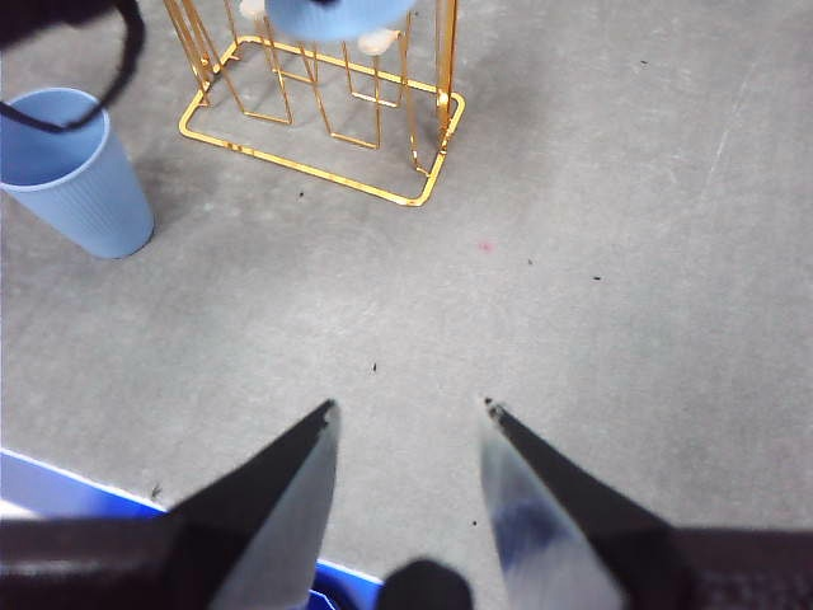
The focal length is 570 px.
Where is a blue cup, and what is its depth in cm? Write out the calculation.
Pixel: (314, 19)
Opposite edges: (272, 20), (396, 20)
Size in the image = 396 − 272 = 124 px
Actual size ≈ 5.9 cm
Depth = focal length × actual size / size in the image = 570 × 5.9 / 124 = 27.1 cm
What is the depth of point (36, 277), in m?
0.44
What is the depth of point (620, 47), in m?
0.55
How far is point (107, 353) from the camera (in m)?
0.41
